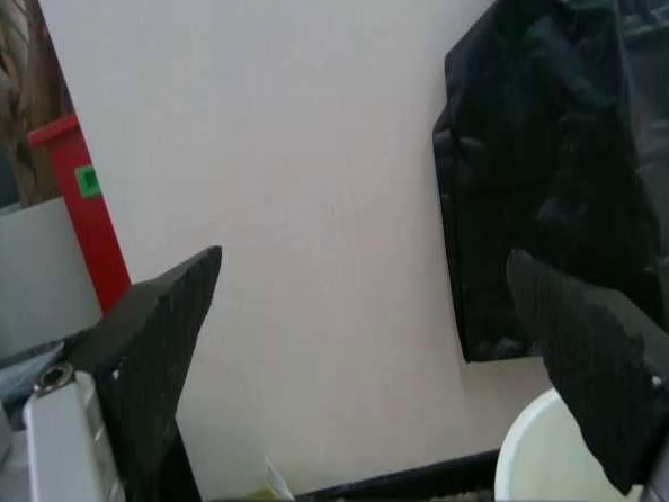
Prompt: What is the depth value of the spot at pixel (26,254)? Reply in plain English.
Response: The range from the camera to the spot at pixel (26,254) is 706 millimetres.

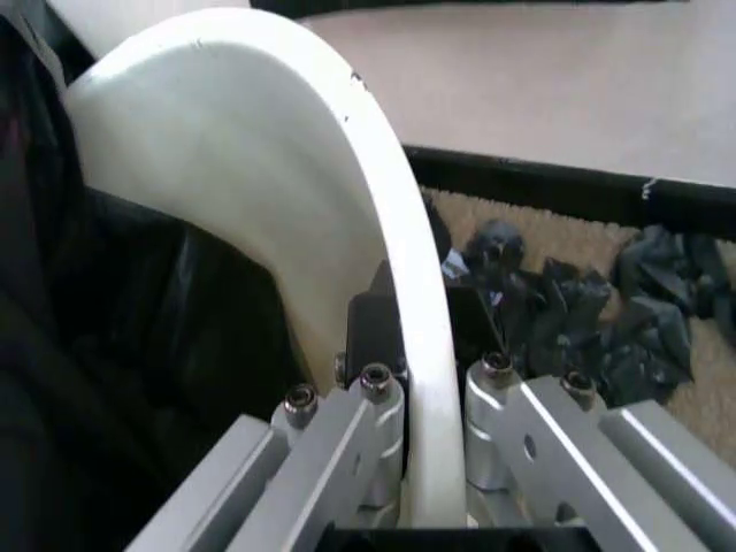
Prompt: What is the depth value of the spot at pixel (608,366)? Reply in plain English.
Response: The range from the camera to the spot at pixel (608,366) is 330 millimetres.

